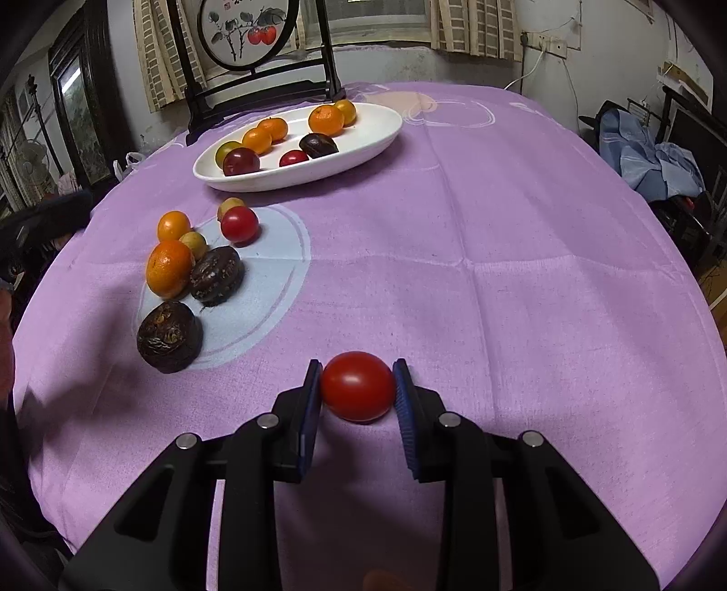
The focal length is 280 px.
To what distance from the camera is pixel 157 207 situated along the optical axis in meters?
0.285

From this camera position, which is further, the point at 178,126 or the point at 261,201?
the point at 178,126

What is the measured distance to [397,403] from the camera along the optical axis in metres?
0.106

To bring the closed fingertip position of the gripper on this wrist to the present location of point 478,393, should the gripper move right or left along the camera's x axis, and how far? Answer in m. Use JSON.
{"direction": "right", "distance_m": 0.052}

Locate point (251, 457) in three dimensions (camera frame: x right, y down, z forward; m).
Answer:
(-0.028, 0.042, 0.060)

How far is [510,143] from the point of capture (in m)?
0.273

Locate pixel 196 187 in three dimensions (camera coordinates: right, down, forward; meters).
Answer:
(-0.211, -0.142, 0.297)

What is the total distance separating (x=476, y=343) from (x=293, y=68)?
602 mm

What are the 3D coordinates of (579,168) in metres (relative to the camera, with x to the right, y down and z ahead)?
(0.267, -0.156, 0.235)

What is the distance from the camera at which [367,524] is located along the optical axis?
0.084 meters

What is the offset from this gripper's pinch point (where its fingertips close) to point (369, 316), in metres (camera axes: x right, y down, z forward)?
(0.004, -0.026, 0.020)

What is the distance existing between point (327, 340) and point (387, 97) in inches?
19.27

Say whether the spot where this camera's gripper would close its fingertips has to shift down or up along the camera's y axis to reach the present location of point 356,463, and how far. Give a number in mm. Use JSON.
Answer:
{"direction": "down", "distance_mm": 33}

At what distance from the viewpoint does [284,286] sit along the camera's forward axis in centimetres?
17.4

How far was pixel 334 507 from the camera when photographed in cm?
9.0

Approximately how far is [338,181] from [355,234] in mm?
85

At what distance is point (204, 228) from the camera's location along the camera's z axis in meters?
0.233

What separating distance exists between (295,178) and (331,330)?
5.68 inches

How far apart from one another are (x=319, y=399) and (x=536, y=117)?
1.779ft

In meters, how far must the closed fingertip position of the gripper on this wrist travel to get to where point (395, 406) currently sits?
0.024

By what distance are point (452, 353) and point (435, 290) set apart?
4.1 cm

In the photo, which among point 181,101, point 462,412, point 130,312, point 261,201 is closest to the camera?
point 462,412

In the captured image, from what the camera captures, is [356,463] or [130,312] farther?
[130,312]

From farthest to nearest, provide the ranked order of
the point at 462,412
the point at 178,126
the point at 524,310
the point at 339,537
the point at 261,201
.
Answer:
1. the point at 178,126
2. the point at 261,201
3. the point at 524,310
4. the point at 462,412
5. the point at 339,537

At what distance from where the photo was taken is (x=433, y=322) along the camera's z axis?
14.1 cm

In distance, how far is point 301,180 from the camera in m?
0.225

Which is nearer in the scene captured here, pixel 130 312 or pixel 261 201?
pixel 130 312
